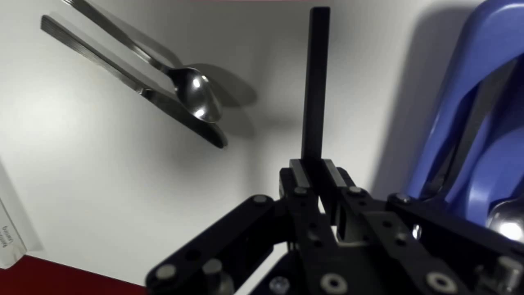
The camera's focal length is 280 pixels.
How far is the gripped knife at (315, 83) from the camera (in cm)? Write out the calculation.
Real size ≈ 1.1 cm
Edges: (305, 82), (325, 84)
Apparent size = √((325 - 305)² + (84 - 82)²) = 20 px
Depth = focal length · real size / apparent size = 280 · 1.1 / 20 = 15.4 cm
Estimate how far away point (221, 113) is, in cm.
25.8
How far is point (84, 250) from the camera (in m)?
0.464
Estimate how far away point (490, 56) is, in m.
0.171
